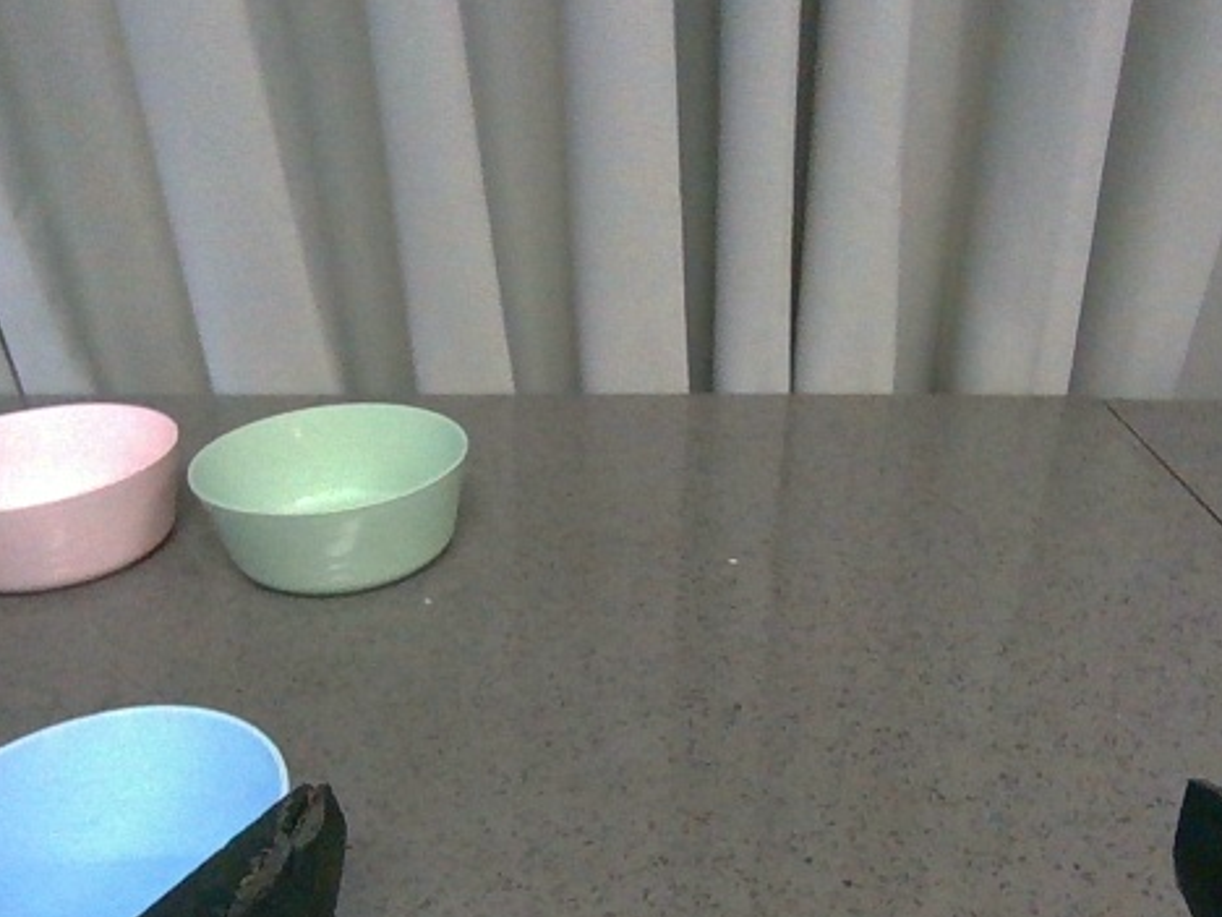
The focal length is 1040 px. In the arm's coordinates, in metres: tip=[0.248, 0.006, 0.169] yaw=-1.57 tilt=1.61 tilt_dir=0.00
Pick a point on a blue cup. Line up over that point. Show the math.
Blue cup: pixel (61, 860)
Where the gripper would land: below the image
Error right in the image: about -0.150 m
Error up in the image: about 0.105 m
Image right, in the arm's axes = (cos(yaw), sin(yaw)) = (cos(-1.57), sin(-1.57)) = (0.001, -1.000)
Image up, in the arm's axes = (-sin(yaw), cos(yaw)) = (1.000, 0.001)
Move = error right * image right + error up * image up = -0.150 * (0.001, -1.000) + 0.105 * (1.000, 0.001) = (0.105, 0.150) m
Target = tip + move = (0.248, 0.006) + (0.105, 0.150) = (0.353, 0.156) m
Distance to move = sqrt(0.105^2 + 0.150^2) = 0.183 m
Lined up to begin with (within 0.02 m)? 0.183 >= 0.02, so no
